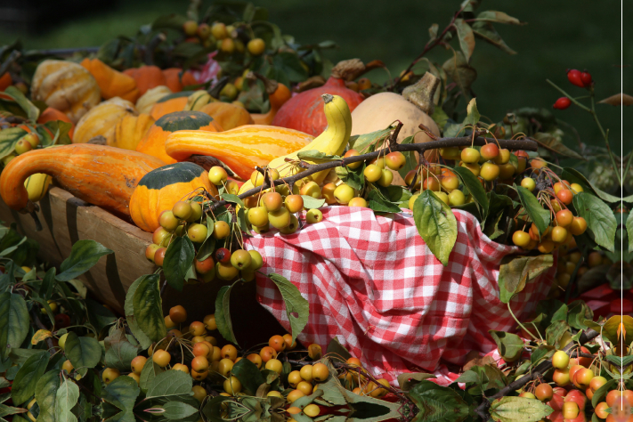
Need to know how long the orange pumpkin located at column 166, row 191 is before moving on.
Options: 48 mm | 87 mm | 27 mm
87 mm
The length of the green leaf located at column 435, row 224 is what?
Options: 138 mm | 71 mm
71 mm
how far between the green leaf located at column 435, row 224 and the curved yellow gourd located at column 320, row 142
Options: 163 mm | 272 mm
163 mm
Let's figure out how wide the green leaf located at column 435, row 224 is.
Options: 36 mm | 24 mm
36 mm
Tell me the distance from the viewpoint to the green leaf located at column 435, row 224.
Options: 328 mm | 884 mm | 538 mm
884 mm
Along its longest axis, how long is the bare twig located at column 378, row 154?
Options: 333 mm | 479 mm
333 mm
